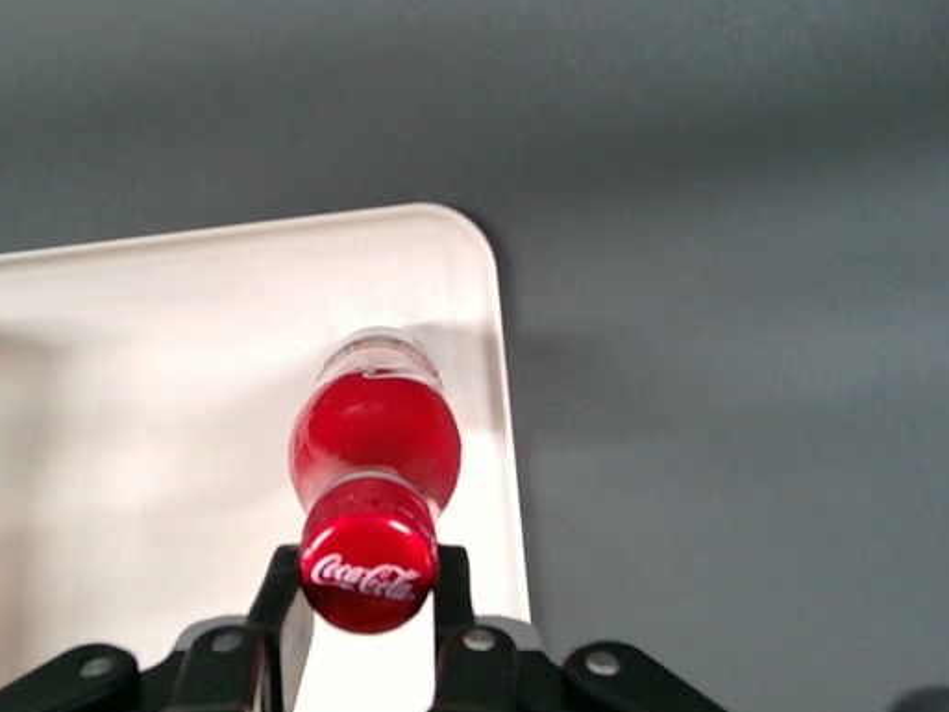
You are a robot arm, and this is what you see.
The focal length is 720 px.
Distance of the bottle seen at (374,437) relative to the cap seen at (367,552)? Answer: 6 cm.
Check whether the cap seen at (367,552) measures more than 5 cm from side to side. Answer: No.
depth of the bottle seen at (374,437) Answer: 19 cm.
